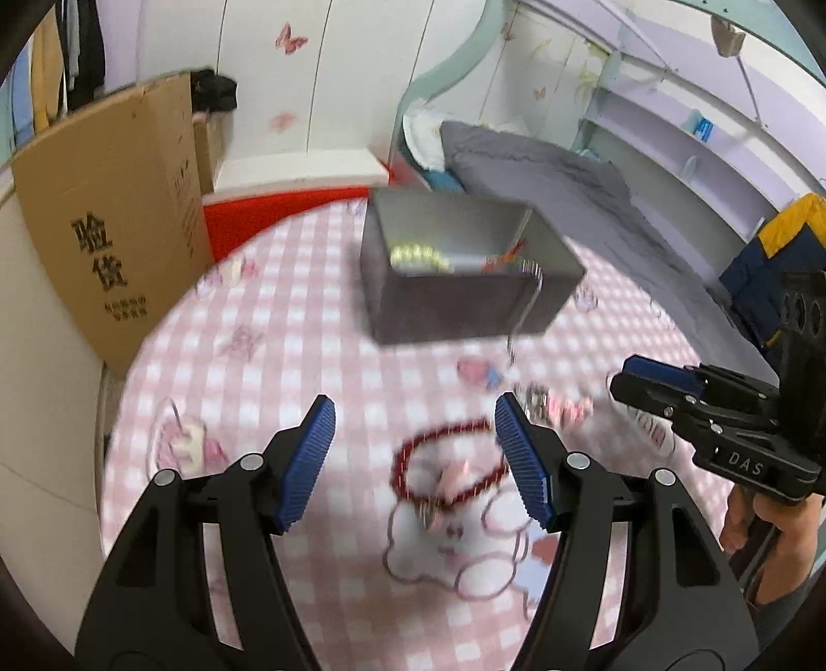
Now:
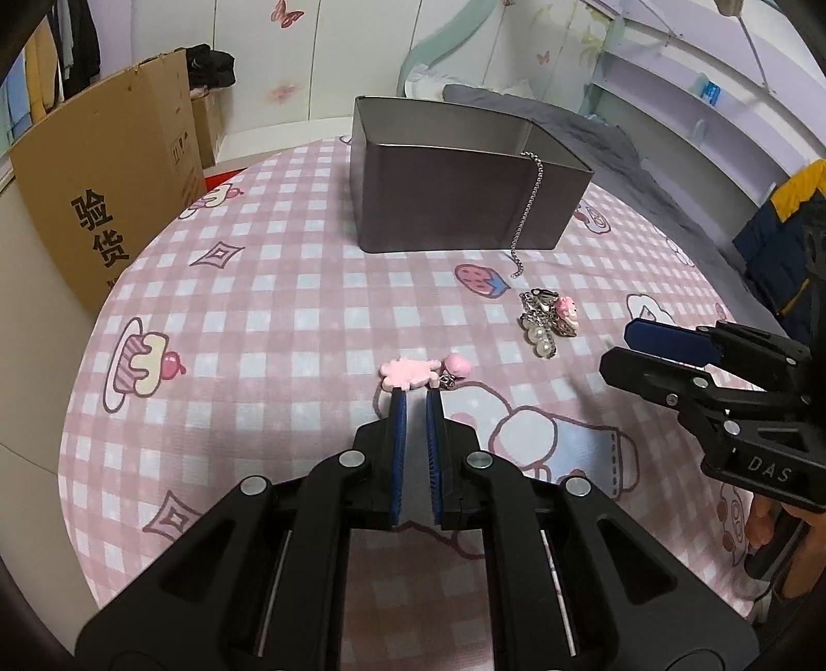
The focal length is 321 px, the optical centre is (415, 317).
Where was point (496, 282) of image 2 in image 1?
[492, 376]
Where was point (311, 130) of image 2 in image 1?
[310, 162]
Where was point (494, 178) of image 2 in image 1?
[497, 290]
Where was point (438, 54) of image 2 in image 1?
[437, 89]
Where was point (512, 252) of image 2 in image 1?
[507, 344]
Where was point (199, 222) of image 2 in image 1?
[218, 301]
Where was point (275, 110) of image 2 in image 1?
[274, 138]
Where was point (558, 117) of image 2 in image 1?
[552, 156]
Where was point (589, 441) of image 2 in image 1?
hidden
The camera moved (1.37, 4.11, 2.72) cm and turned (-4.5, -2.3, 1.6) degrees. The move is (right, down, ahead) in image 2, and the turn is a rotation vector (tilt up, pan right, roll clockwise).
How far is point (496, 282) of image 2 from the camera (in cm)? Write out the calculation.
Match in image 1: (492, 376)
Lens distortion: small
With the camera's turn undone = (492, 376) rotated by (4.5, 2.3, -1.6) degrees = (506, 348)
Shift in y = 348 - 282 = 66 px
Pixels from centre = 348 - 317 = 31 px
Depth = (focal length * move down - pixels from centre * move ahead) / shift = (321 * 4.11 - 31 * 2.72) / 66 = (1319.31 - 84.32) / 66 = 1234.99 / 66 = 18.7 cm
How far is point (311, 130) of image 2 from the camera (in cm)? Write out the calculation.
Match in image 1: (310, 162)
Lens distortion: too large to triangulate
Estimated depth: about 100.4 cm
